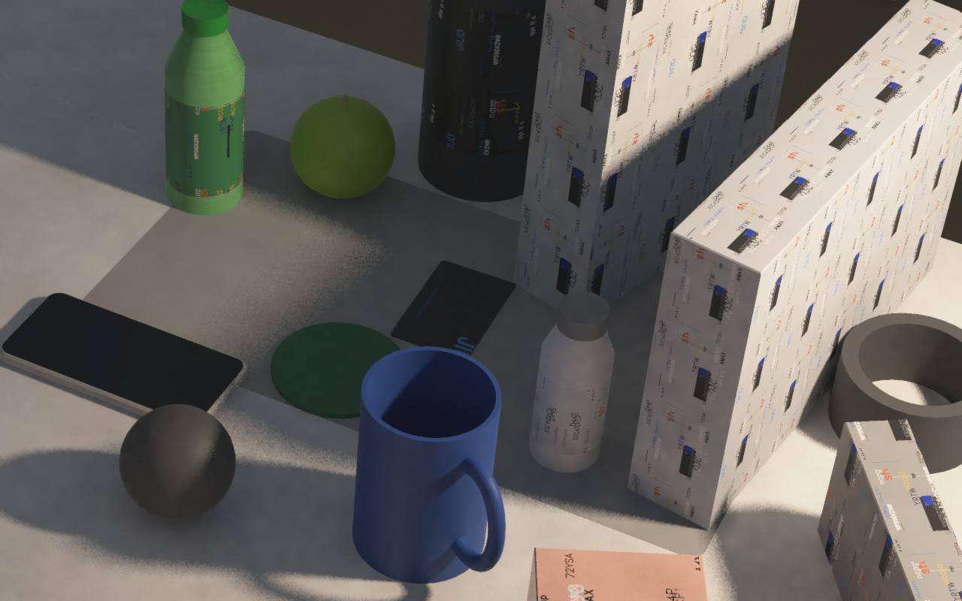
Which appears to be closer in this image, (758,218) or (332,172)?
(758,218)

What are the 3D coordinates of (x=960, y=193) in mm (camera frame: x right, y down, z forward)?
(600, -134, 2897)

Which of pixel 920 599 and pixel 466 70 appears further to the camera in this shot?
pixel 466 70

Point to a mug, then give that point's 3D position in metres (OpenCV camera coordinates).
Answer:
[425, 478], at (-0.031, 0.097, 1.266)

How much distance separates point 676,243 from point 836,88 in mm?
184

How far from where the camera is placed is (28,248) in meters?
1.52

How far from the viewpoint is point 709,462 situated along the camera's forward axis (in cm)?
134.0

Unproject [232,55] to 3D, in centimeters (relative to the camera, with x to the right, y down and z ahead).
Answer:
(-16.1, -15.9, 149.9)

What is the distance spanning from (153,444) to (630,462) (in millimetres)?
296

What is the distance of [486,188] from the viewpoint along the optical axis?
1.59m

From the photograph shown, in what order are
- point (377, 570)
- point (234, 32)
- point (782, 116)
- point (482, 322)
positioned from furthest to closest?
point (782, 116) > point (234, 32) > point (482, 322) > point (377, 570)

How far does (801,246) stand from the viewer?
1287 millimetres

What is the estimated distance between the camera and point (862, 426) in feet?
4.33

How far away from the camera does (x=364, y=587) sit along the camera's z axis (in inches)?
51.77

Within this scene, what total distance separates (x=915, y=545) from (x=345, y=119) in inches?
19.99

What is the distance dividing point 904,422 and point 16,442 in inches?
20.59

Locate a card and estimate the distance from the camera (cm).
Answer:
[453, 309], 150.5 cm

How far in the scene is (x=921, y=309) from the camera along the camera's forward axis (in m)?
1.55

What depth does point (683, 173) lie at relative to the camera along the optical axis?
1508 mm
